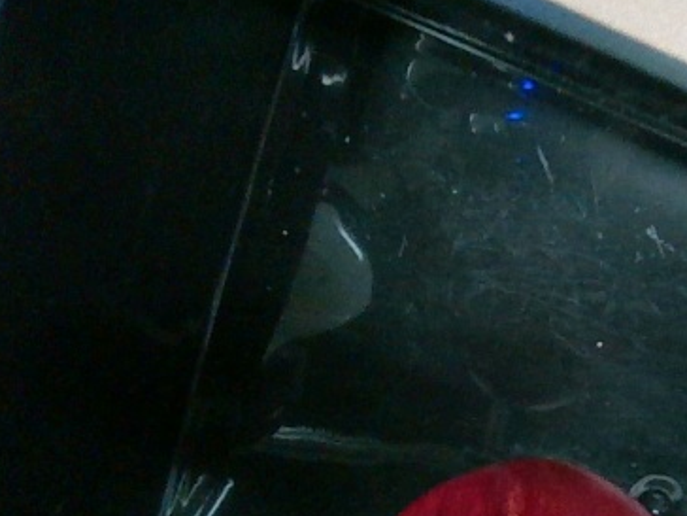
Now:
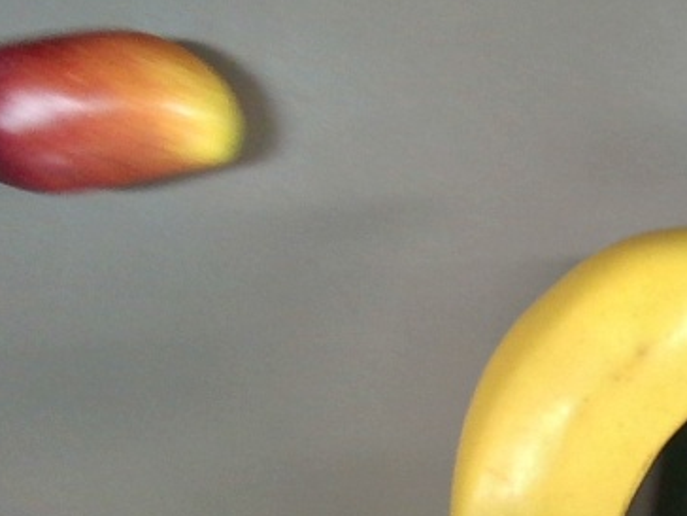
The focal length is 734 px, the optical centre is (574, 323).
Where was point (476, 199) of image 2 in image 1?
out of view
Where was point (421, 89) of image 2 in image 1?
out of view
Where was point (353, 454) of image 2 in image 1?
out of view
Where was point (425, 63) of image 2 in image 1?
out of view
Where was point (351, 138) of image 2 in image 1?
out of view
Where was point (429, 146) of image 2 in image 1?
out of view
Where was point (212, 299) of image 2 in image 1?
out of view
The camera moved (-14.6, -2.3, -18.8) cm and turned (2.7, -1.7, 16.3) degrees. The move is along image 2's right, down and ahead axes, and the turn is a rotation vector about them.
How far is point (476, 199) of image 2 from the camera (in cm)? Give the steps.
Match in image 1: out of view, so can't triangulate
Depth ≈ 36.7 cm
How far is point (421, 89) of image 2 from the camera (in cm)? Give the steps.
Match in image 1: out of view, so can't triangulate
Depth ≈ 35.1 cm
